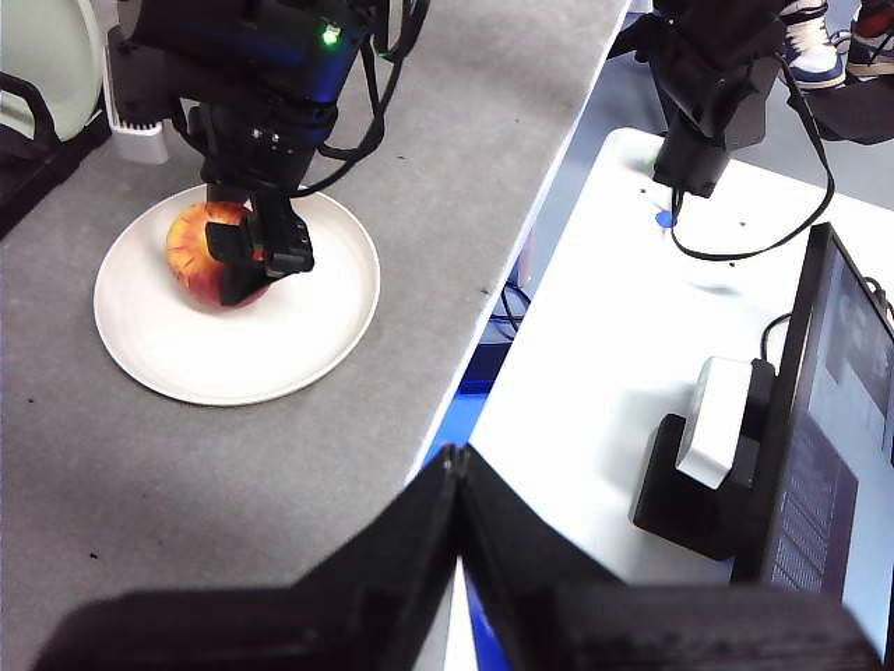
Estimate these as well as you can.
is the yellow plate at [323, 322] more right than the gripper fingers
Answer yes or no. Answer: No
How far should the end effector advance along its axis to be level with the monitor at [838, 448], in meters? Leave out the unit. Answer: 0.203
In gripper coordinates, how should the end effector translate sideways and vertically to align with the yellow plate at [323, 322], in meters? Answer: 0.101 left, 0.085 down
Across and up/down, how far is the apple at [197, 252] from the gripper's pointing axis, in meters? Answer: 0.180 left, 0.028 down
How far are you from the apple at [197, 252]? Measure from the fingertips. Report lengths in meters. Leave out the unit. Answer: 0.368
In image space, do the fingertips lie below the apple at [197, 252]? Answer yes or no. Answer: Yes
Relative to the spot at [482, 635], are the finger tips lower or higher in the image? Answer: Higher
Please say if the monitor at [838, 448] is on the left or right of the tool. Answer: right
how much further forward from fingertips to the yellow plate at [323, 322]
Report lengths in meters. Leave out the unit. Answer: 0.335
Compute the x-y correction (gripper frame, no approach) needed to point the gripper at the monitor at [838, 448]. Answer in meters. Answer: 0.217 right, 0.115 down
